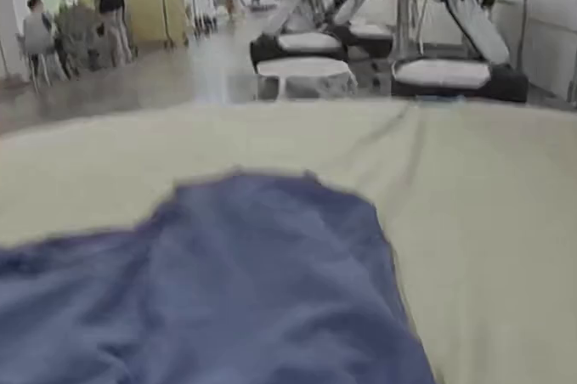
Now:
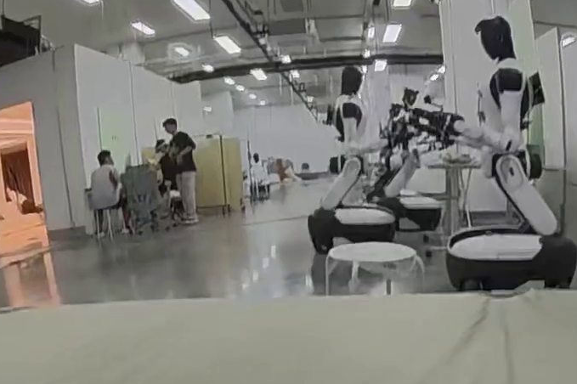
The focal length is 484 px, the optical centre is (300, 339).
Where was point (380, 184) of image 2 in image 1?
[329, 13]
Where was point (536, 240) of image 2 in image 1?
[485, 69]
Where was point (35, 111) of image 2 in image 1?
out of view
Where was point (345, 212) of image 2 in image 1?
[288, 38]
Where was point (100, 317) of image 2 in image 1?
[12, 144]
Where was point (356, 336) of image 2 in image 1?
[261, 133]
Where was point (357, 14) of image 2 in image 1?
out of view
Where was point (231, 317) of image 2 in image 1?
[139, 126]
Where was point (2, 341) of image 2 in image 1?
out of view
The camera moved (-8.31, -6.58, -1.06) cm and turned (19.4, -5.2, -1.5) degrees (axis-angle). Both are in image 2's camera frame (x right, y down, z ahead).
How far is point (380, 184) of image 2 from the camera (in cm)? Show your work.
Same point in image 1: (329, 13)
Lens distortion: too large to triangulate
Estimated depth ≈ 509.2 cm
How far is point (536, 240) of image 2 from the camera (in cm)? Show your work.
Same point in image 1: (485, 69)
Lens distortion: too large to triangulate
Estimated depth ≈ 236.9 cm
